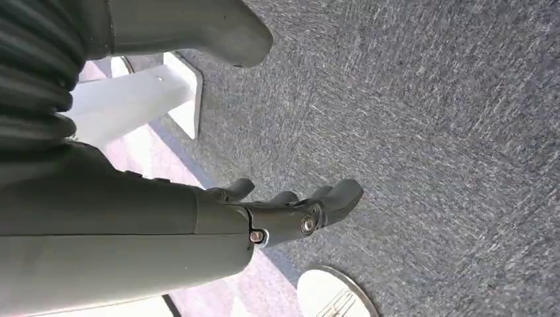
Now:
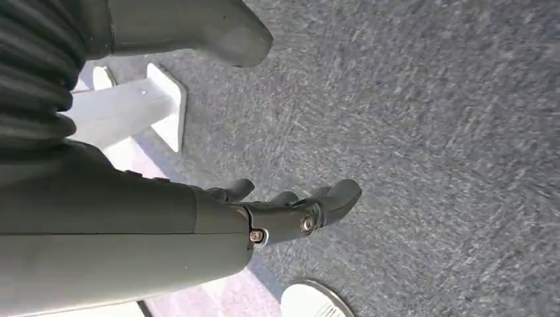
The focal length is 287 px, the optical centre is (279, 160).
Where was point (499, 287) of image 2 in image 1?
[526, 275]
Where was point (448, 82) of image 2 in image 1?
[477, 61]
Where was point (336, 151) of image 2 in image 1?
[355, 135]
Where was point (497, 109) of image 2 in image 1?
[530, 88]
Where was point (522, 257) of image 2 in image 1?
[552, 244]
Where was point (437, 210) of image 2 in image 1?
[460, 195]
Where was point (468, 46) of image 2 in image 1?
[500, 20]
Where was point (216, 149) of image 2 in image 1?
[233, 135]
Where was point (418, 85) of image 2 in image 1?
[443, 64]
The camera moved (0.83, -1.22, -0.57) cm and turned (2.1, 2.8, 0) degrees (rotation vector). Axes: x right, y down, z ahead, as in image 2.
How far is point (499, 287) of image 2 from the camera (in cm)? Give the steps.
Same point in image 1: (526, 275)
Lens distortion: small
Corrected for the turn = (526, 275) rotated by (-2.1, -2.8, 0) degrees = (506, 283)
Parallax in x = 506 - 499 = 7 px, too small to triangulate
Depth by eye ~ 54.6 cm
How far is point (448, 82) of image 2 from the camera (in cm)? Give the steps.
Same point in image 1: (477, 61)
Lens distortion: small
Corrected for the turn = (477, 61) rotated by (-2.1, -2.8, 0) degrees = (455, 76)
Parallax in x = 455 - 448 = 7 px, too small to triangulate
Depth by eye ~ 50.5 cm
